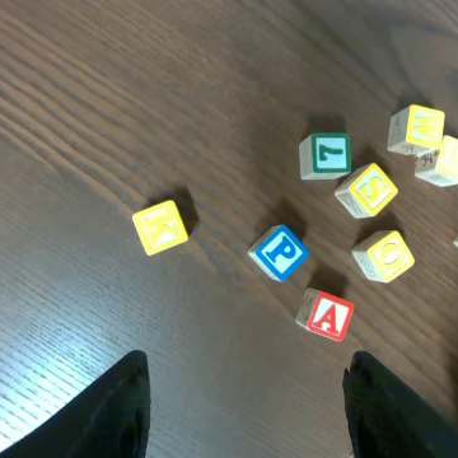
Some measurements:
- From the yellow block at 158,222 to the wooden block at 382,253: what is the 3D move in camera-relative left/right, up/down and forward/back? I need it in cm. Use signs: + is right and up and forward.
= (+16.1, -2.3, +2.6)
- From this view, does the yellow block at 158,222 appear narrower than 1.6 cm?
= no
